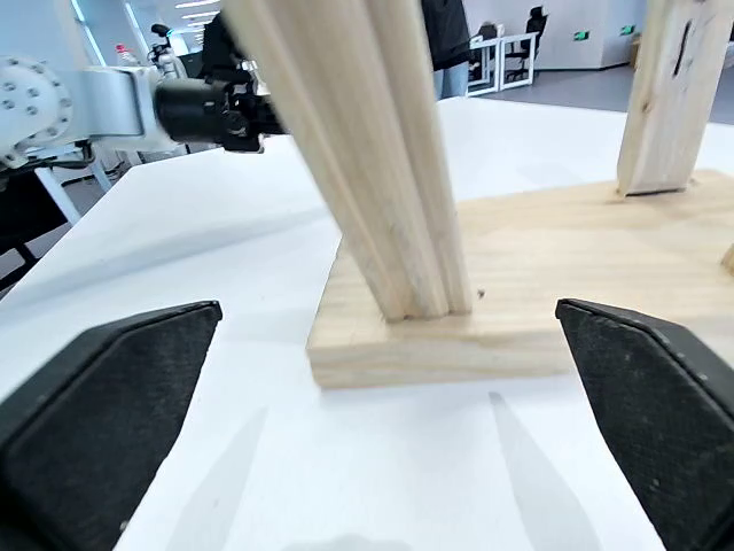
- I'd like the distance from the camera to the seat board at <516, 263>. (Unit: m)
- 0.171 m
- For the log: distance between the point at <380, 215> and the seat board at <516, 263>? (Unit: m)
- 0.094 m
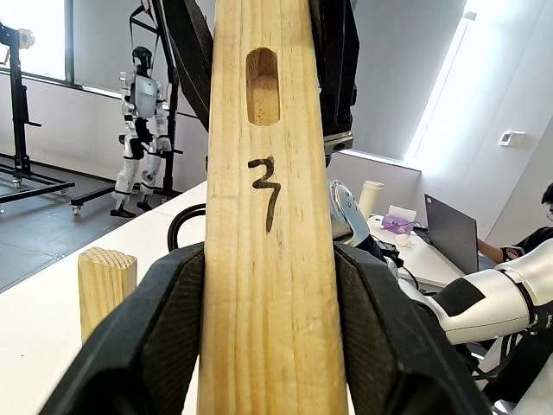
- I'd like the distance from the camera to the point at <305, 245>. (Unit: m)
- 0.083 m
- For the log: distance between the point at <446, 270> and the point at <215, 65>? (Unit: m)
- 0.987 m
